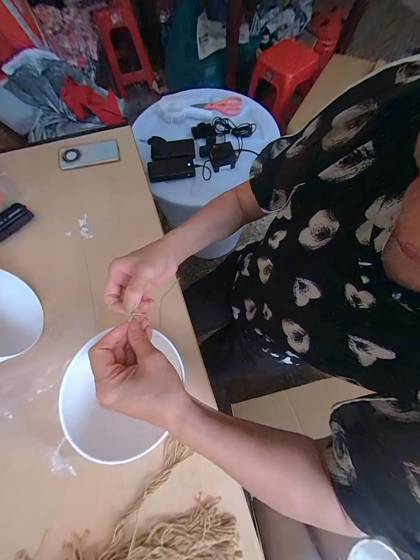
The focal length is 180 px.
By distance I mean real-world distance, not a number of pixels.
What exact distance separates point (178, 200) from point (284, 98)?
4.337ft

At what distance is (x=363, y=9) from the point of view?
1.314m

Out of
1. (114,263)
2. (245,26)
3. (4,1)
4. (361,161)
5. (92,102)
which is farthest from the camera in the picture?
(245,26)

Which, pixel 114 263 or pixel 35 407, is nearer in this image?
pixel 114 263

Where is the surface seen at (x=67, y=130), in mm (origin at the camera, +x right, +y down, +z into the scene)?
(-689, -723, 875)

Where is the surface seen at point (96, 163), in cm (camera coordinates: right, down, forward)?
(-32.6, -33.4, 51.6)

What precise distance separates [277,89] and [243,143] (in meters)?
1.045

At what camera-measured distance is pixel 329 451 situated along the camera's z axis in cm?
22.8

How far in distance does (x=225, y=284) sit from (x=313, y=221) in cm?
33.5

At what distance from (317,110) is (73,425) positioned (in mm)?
1762

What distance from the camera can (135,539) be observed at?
29.3 cm

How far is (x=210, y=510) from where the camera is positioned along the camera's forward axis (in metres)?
0.308

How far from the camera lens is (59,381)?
1.162ft

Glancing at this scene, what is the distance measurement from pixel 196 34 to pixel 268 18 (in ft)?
1.747

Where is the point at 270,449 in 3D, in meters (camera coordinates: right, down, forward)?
(0.071, 0.198, 0.210)

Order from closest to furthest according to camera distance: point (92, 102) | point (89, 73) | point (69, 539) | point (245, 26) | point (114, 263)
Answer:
point (114, 263)
point (69, 539)
point (92, 102)
point (89, 73)
point (245, 26)

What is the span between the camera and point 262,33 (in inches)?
52.93

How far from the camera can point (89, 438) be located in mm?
228

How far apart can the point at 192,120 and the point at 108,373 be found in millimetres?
905

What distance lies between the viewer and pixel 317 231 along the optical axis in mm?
234

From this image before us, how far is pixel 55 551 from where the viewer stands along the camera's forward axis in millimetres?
293

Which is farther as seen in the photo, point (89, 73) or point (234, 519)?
point (89, 73)
